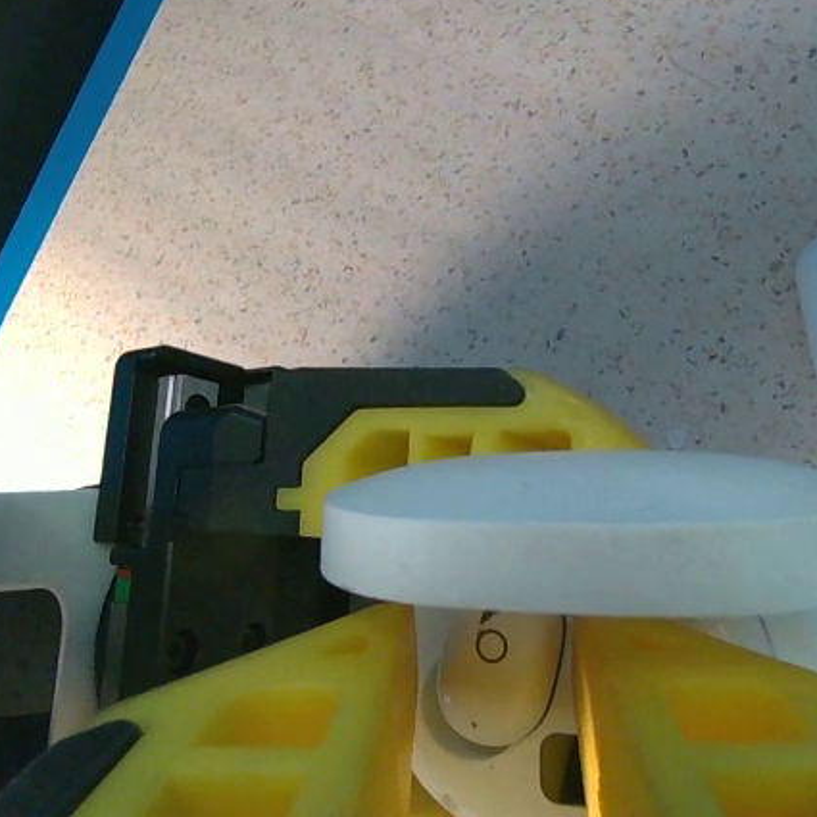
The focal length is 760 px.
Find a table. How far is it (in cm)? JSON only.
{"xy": [539, 125], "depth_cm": 33.5}
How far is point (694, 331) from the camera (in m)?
0.280
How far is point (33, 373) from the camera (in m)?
0.490
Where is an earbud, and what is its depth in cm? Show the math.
Pixel: (485, 679)
Edge pixels: (439, 671), (553, 686)
Apparent size = sqrt((553 - 439)^2 + (686 - 671)^2) = 115 px
Physical size: about 1.5 cm
Depth = focal length * physical size / apparent size = 760 * 1.5 / 115 = 9.9 cm
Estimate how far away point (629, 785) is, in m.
0.061
